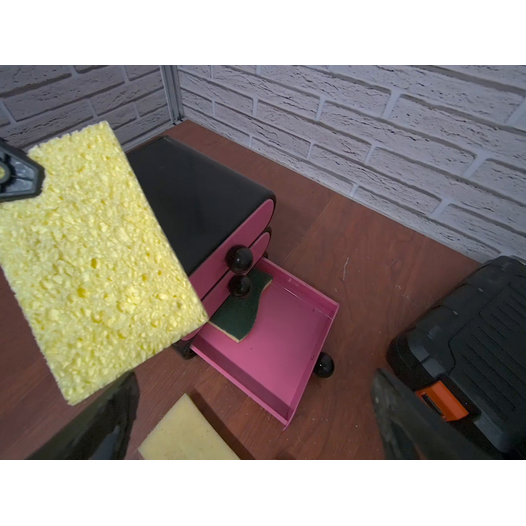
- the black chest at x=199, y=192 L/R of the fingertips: Left
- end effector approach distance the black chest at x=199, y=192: 21.2 centimetres
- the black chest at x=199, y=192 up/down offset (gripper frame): Up by 1.6 centimetres
